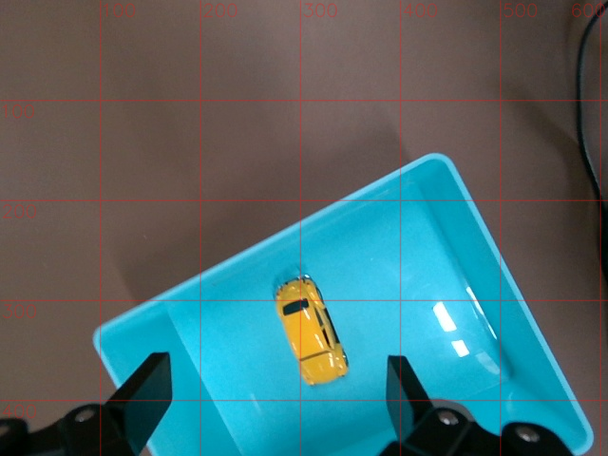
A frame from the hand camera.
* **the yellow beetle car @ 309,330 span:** 0.10 m
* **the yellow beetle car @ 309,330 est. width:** 0.05 m
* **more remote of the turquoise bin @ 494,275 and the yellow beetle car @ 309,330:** the yellow beetle car
